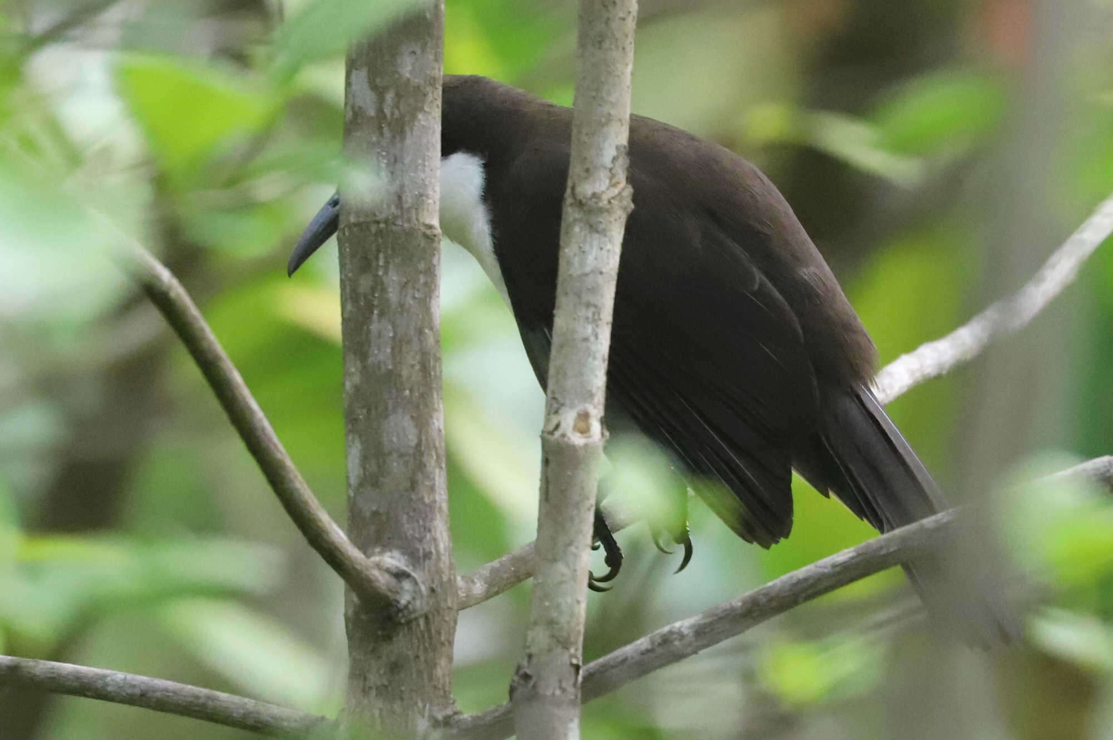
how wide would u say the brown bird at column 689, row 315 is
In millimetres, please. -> About 118 mm across.
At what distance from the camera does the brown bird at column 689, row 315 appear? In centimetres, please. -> 59.9 cm.
